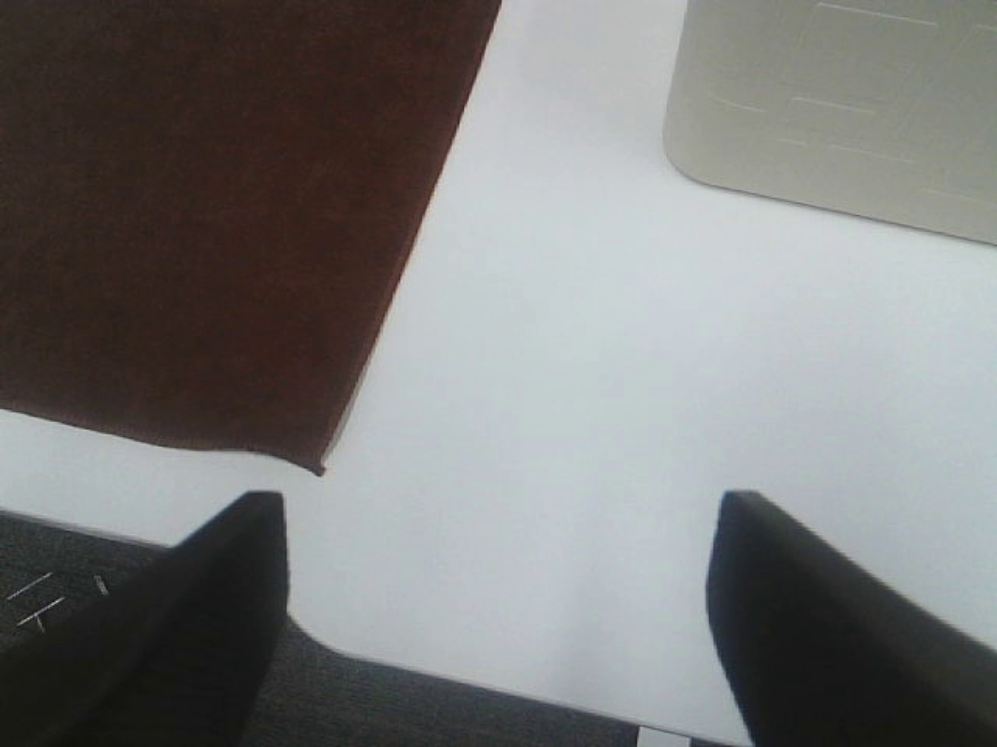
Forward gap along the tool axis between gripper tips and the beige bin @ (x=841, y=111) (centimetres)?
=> 25.2 centimetres
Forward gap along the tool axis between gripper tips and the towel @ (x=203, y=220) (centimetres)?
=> 30.8 centimetres
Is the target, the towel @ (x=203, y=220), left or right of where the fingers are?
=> left
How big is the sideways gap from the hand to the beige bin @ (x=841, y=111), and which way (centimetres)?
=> 15.5 centimetres right
